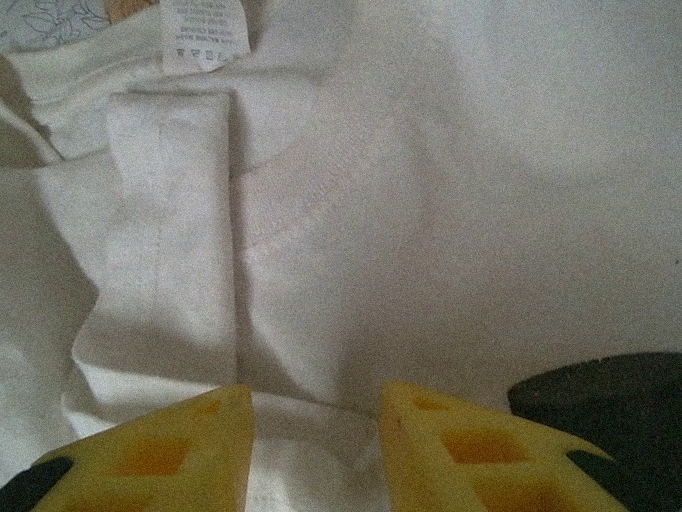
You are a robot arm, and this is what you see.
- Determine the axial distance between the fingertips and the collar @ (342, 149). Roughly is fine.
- ~6 centimetres
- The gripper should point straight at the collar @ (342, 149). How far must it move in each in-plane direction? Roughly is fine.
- 1 centimetre to the right and 4 centimetres up
